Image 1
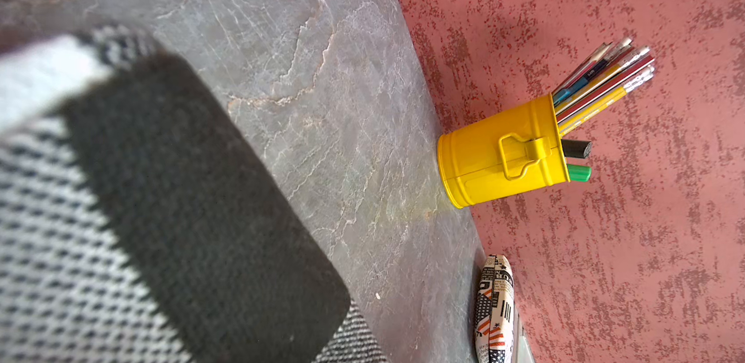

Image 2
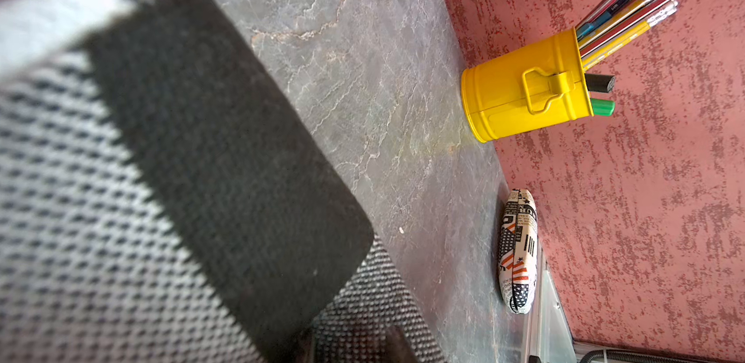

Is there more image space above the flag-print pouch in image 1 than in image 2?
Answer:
Yes.
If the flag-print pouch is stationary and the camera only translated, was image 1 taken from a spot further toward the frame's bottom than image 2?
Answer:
No.
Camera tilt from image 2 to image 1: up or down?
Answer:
Up.
